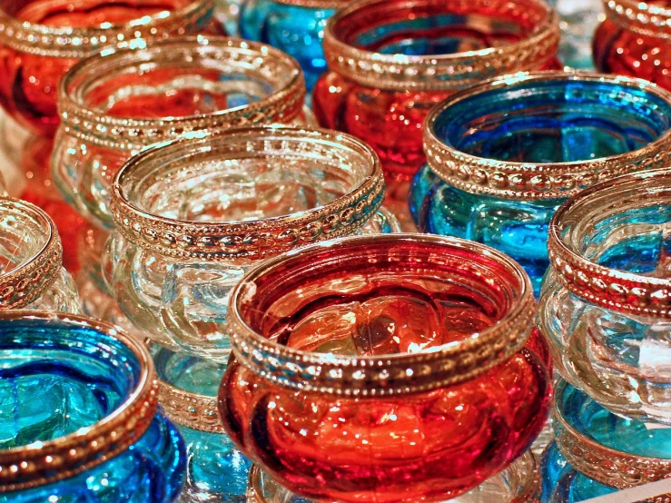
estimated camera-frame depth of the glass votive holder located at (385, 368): 411 mm
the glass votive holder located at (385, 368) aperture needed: 80 mm
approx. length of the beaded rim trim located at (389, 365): 72 mm
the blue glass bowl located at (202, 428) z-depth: 522 mm
